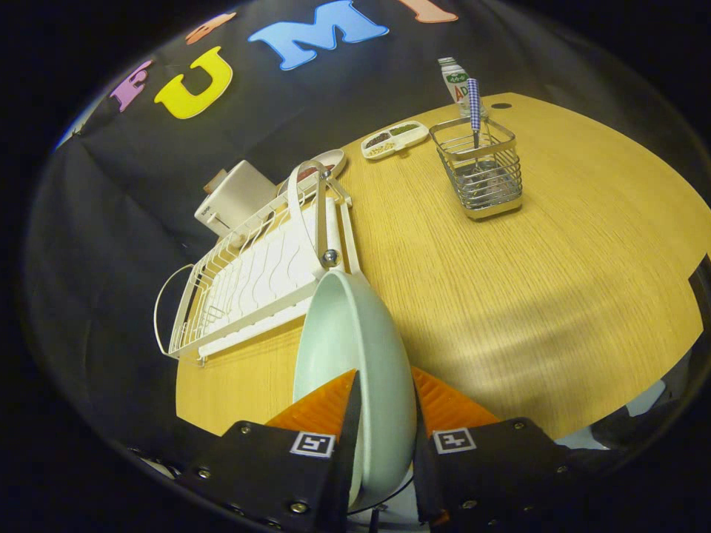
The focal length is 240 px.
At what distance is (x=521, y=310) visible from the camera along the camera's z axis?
15.9 cm

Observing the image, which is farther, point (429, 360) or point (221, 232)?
point (221, 232)

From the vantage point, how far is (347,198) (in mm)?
412

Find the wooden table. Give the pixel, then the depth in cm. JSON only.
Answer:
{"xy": [531, 273], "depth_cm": 17.1}

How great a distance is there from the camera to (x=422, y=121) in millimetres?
511

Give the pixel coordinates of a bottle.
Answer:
(455, 78)

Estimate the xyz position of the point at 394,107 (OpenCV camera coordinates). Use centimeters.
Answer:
(9.5, -53.0, 55.0)

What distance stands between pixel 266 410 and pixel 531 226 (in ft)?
1.265

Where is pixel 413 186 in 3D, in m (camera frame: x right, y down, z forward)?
(0.086, -0.142, 0.344)

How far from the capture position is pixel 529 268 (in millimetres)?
175

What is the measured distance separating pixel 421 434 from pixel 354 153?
65.0cm

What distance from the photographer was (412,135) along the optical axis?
435mm

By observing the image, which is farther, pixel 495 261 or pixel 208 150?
pixel 208 150

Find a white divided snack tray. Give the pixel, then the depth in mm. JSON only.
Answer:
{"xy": [394, 139], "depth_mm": 454}

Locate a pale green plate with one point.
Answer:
[353, 347]

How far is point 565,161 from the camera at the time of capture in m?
0.210

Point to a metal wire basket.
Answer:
[482, 171]

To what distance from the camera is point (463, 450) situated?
49 mm

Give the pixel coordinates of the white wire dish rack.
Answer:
(257, 273)

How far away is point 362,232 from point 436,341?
208 millimetres

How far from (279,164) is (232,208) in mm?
302

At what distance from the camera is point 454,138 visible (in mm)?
381

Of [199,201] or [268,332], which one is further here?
[199,201]
